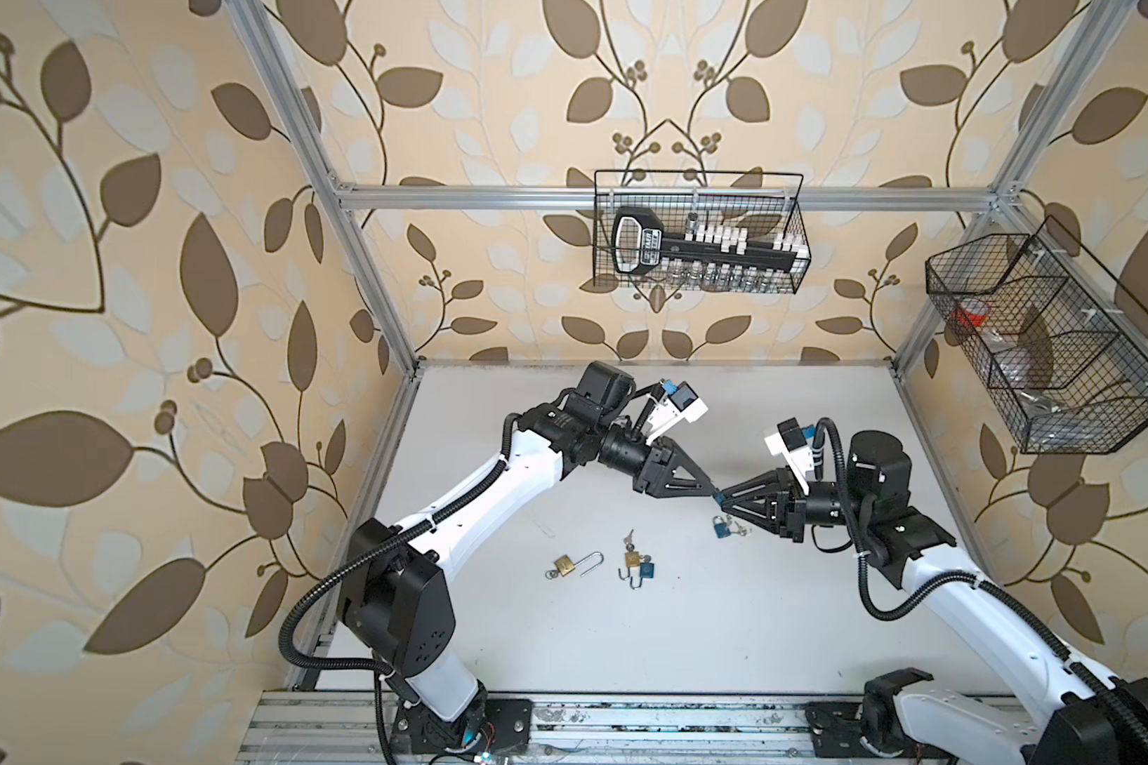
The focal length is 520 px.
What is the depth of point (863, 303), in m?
1.135
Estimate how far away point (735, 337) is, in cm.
121.8
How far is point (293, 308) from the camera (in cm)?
86.2
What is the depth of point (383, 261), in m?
1.062
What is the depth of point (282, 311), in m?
0.839
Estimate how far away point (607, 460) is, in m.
0.664
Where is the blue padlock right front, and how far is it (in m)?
(720, 530), 0.953 m
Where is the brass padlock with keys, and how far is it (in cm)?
(632, 558), 91.7 cm
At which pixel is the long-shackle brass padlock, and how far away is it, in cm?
(564, 565), 91.0 cm
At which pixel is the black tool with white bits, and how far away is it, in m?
(642, 245), 0.863 m
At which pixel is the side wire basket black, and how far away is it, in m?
(1073, 365), 0.740 m
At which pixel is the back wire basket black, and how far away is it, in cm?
(764, 203), 92.5 cm
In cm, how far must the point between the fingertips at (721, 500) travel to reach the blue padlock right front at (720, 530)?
27.3
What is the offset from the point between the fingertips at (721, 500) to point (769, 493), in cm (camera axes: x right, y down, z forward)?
5.3, -1.5, -4.5
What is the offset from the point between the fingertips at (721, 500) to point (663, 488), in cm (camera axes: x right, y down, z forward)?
-8.1, -2.1, -4.1
